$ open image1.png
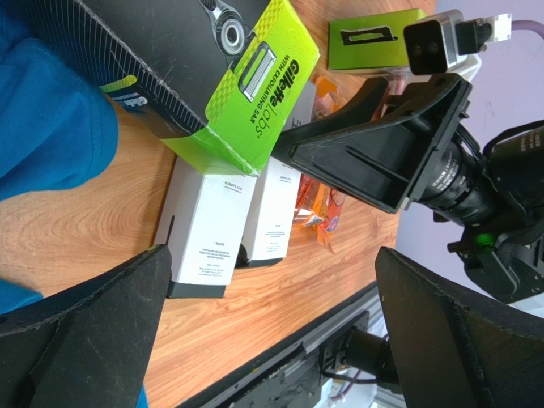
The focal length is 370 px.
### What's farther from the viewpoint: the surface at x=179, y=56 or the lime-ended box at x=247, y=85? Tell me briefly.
The lime-ended box at x=247, y=85 is deeper.

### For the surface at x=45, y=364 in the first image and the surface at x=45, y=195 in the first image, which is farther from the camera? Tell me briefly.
The surface at x=45, y=195 in the first image is the farther one.

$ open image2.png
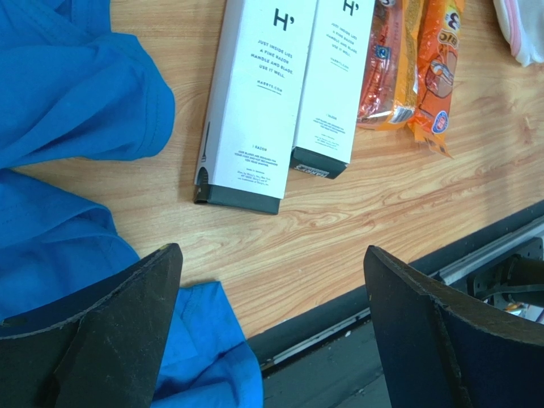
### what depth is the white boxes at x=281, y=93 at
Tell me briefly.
Somewhere near 10.0 in.

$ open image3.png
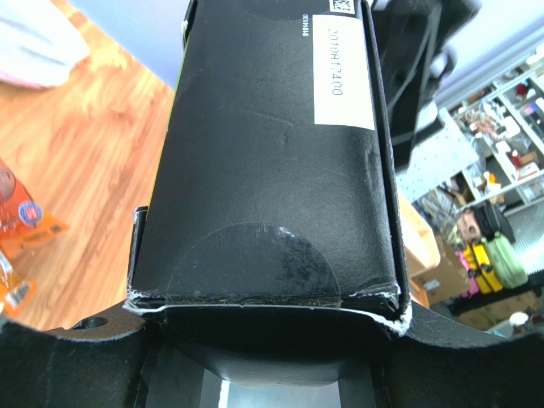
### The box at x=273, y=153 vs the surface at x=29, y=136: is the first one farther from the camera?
no

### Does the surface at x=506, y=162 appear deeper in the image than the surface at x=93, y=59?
yes

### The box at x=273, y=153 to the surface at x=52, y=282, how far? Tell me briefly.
Straight line: 15.2 in.

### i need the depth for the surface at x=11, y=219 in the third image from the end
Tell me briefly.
7.2 in or so.

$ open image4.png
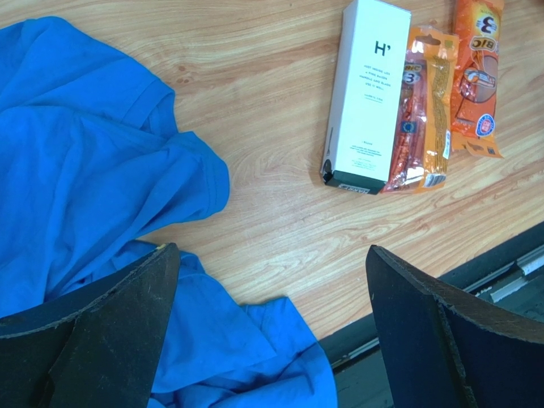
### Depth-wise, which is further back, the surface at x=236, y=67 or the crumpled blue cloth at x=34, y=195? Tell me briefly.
The surface at x=236, y=67 is deeper.

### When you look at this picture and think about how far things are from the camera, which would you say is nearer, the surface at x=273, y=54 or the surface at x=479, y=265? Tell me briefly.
The surface at x=273, y=54 is in front.

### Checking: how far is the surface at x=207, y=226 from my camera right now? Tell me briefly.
Its depth is about 12.8 in.

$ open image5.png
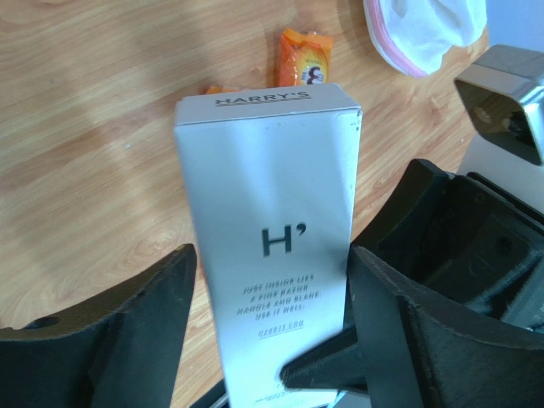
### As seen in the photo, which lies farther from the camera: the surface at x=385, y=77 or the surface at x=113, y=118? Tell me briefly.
Looks like the surface at x=385, y=77.

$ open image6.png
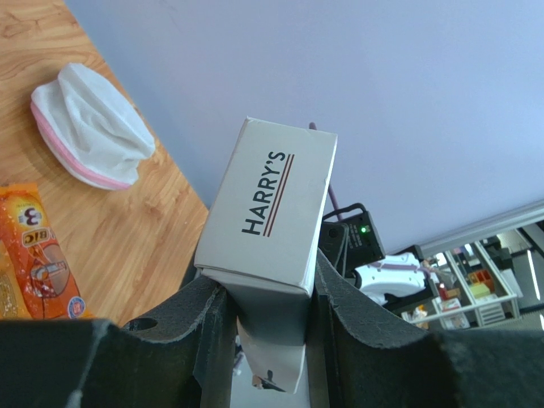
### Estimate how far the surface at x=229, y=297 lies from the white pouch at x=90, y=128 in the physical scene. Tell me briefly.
Around 17.3 in, point to point.

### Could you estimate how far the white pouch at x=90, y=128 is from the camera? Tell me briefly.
18.2 in or so.

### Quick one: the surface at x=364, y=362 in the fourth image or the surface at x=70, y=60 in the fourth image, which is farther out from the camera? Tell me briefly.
The surface at x=364, y=362 in the fourth image is the more distant one.

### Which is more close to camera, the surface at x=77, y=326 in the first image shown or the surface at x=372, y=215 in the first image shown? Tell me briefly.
The closer one is the surface at x=77, y=326 in the first image shown.

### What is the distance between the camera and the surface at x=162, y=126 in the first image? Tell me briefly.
I'd say 7.3 in.

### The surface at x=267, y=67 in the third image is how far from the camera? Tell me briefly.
Around 4.1 in.

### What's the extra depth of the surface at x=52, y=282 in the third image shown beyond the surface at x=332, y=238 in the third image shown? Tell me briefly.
I'd say 12.1 in.

